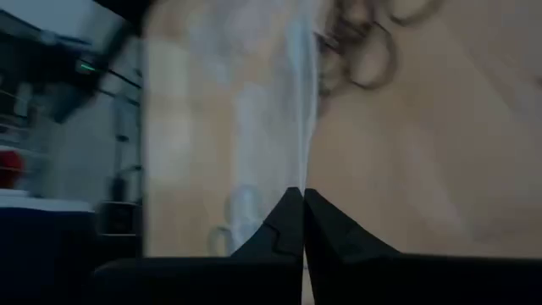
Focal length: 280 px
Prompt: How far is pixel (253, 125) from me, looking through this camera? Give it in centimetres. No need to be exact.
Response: The camera is 26 centimetres from pixel (253, 125).

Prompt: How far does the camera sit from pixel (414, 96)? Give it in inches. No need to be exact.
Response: Close to 7 inches.

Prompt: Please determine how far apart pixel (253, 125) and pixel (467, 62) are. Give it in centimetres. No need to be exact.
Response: Just about 17 centimetres.

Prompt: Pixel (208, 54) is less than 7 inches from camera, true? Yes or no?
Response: No

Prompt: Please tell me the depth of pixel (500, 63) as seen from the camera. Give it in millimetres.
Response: About 143 millimetres from the camera.

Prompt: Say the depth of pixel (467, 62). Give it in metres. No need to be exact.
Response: It's 0.15 metres away.

